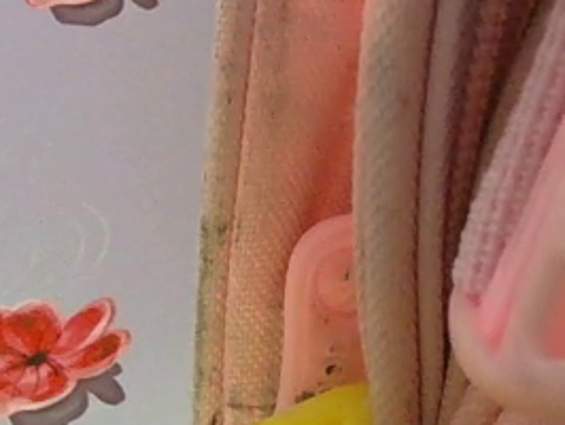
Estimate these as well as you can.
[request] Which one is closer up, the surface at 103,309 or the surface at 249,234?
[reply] the surface at 249,234
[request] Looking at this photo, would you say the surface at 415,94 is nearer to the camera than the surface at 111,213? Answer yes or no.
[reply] yes
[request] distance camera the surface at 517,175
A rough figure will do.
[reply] 6 cm
